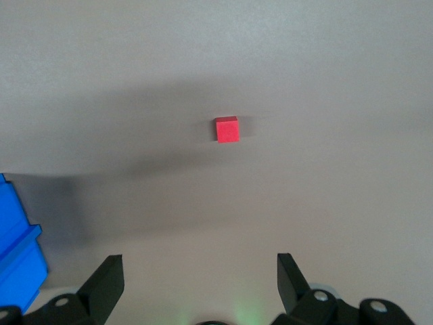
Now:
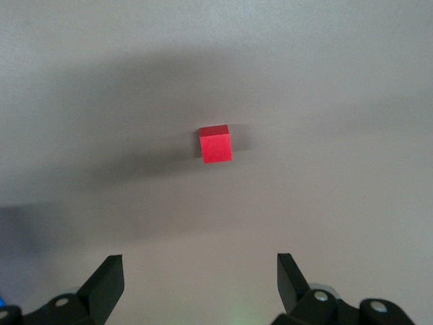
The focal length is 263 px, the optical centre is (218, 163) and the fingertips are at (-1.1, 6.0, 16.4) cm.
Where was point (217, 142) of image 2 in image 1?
[228, 127]
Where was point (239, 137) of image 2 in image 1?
[245, 126]
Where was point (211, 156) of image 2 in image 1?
[223, 137]
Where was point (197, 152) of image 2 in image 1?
[213, 137]
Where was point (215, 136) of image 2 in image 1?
[226, 122]
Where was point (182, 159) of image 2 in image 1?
[201, 142]
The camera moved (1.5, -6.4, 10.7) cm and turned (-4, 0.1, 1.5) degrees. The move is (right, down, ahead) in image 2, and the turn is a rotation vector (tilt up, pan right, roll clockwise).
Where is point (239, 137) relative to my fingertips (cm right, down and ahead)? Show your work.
Same point in image 1: (245, 126)
Lens distortion: small
Without the rotation = (245, 126) rotated by (4, -0.1, -1.5) degrees = (244, 106)
Parallax in y = 106 - 137 = -31 px
Pixels from centre = 106 - 163 = -57 px
Depth = (focal length · move down - pixels from centre · move ahead) / parallax = (263 · (-6.4) - (-57) · 10.7) / (-31) = (-1683.2 - (-609.9)) / (-31) = -1073.3 / (-31) = 34.6 cm
Right of the camera = (x - centre x) · depth / focal length = (239 - 218) · 34.6 / 263 = 2.8 cm
Down from the camera = (y - centre y) · depth / focal length = (137 - 163) · 34.6 / 263 = -3.4 cm
Offset = (right, down, depth) - fingertips = (2.8, -3.4, 34.6) - (-1.1, 6.0, 16.4) = (3.9, -9.4, 18.2) cm
Between the fingers? no
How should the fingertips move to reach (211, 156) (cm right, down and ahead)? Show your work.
Same point in image 1: (223, 137)
Lens distortion: small
Without the rotation = (223, 137) rotated by (4, -0.1, -1.5) degrees = (222, 118)
Parallax in y = 118 - 156 = -38 px
Pixels from centre = 118 - 163 = -45 px
Depth = (focal length · move down - pixels from centre · move ahead) / parallax = (263 · (-6.4) - (-45) · 10.7) / (-38) = (-1683.2 - (-481.5)) / (-38) = -1201.7 / (-38) = 31.6 cm
Right of the camera = (x - centre x) · depth / focal length = (211 - 218) · 31.6 / 263 = -0.8 cm
Down from the camera = (y - centre y) · depth / focal length = (156 - 163) · 31.6 / 263 = -0.8 cm
Offset = (right, down, depth) - fingertips = (-0.8, -0.8, 31.6) - (-1.1, 6.0, 16.4) = (0.3, -6.8, 15.2) cm
Between the fingers? no
